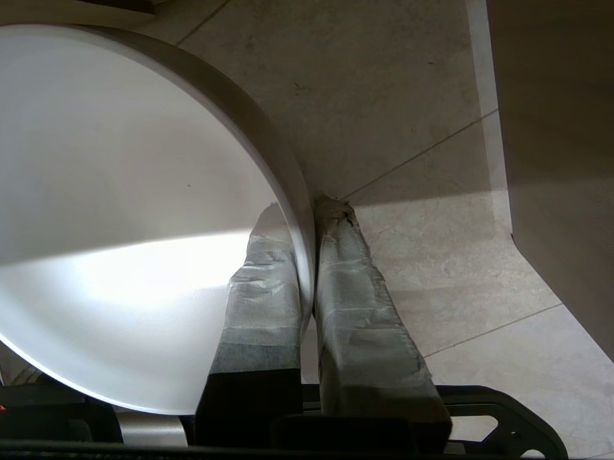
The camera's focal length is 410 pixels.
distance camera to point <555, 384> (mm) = 760
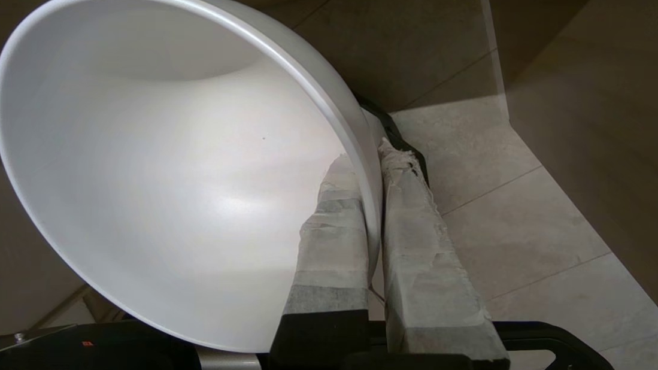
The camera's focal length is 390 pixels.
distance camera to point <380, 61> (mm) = 985
